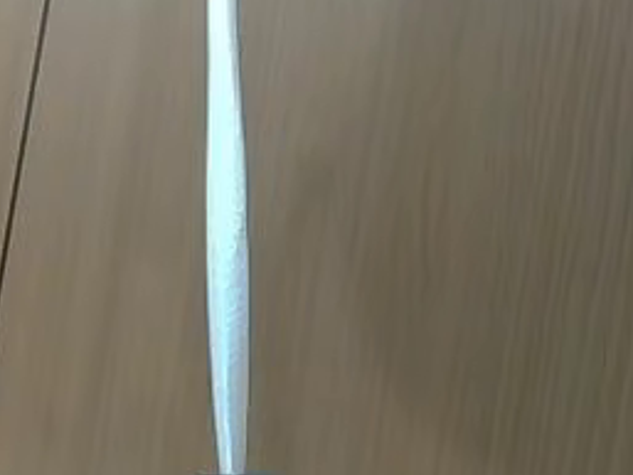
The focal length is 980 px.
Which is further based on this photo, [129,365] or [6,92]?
[6,92]

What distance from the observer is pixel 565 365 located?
0.467 meters

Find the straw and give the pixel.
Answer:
(230,215)

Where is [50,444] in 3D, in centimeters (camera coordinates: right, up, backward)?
(-18.9, -14.7, -66.8)

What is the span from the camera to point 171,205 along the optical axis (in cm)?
62.7

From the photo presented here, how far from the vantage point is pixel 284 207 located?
0.573 m

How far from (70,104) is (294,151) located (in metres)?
0.211

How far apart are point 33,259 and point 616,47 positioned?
1.398ft

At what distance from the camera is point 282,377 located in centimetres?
55.7

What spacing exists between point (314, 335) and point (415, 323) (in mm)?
64

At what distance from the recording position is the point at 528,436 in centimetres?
47.0

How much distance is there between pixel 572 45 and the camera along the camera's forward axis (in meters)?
0.489

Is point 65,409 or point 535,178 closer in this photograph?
point 535,178

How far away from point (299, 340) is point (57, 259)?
22.4 centimetres

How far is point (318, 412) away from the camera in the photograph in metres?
0.539

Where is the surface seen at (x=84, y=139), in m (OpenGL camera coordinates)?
(-0.165, 0.071, -0.683)

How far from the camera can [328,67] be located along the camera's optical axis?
568 mm

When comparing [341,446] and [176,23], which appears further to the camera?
[176,23]
